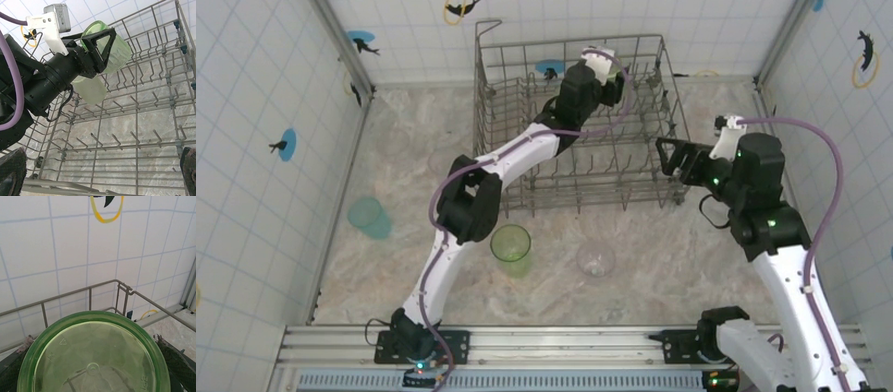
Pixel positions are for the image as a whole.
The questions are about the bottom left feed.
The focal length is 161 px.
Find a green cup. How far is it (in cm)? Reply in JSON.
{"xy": [93, 355], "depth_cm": 8.7}
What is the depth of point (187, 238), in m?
0.425
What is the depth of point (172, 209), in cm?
35.3
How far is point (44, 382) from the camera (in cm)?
7.8
